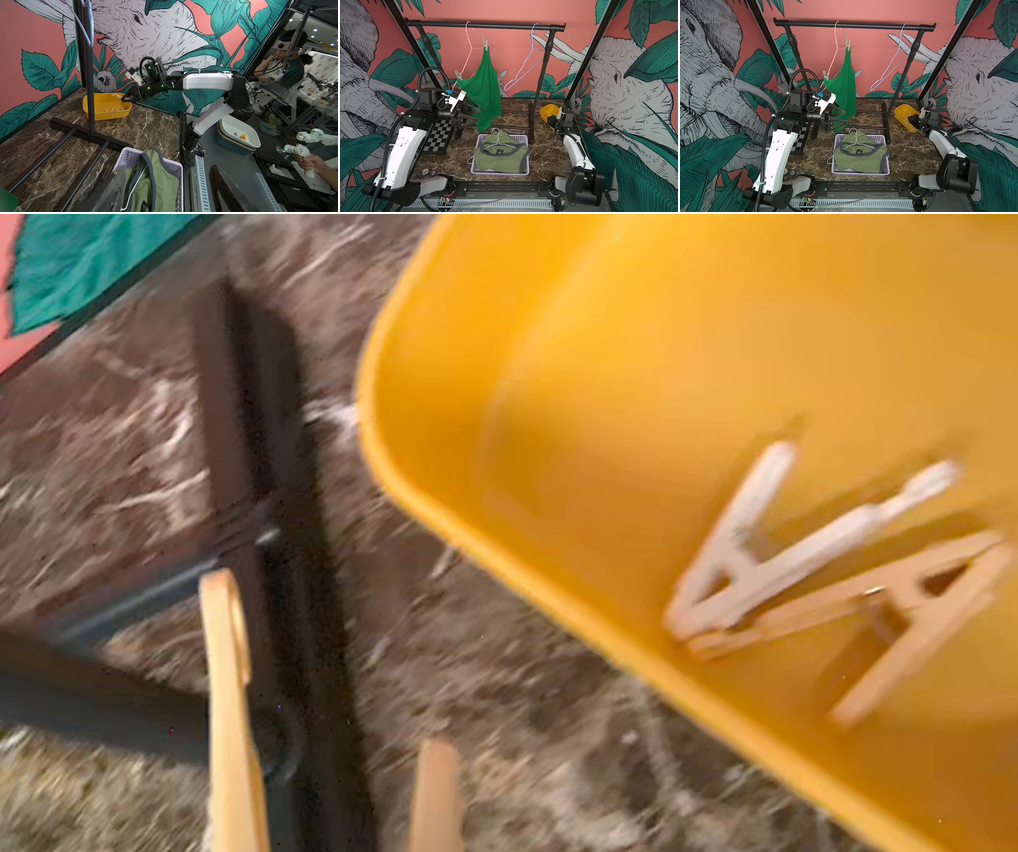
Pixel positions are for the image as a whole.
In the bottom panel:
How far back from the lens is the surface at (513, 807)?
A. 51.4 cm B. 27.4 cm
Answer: B. 27.4 cm
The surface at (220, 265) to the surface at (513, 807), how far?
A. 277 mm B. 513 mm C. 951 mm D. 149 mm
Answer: A. 277 mm
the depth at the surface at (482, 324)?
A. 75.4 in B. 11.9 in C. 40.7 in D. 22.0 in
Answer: B. 11.9 in
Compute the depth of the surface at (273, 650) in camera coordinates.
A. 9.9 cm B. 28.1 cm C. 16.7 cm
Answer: B. 28.1 cm
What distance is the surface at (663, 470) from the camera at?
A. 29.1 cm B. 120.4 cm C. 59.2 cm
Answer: A. 29.1 cm
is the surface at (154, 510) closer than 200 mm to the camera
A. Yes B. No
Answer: B. No
